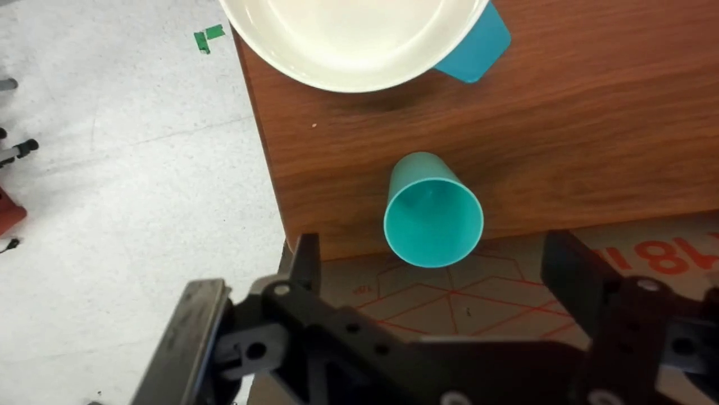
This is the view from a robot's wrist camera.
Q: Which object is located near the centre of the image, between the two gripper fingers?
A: It is a turquoise cup.
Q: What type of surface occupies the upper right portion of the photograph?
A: A brown wood-grain surface
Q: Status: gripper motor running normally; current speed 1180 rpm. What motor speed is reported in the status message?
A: 1180 rpm
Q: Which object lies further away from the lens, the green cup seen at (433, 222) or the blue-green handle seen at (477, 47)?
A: The green cup.
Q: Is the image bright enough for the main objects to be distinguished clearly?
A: Yes, the lighting is sufficient for the main objects to be seen clearly.
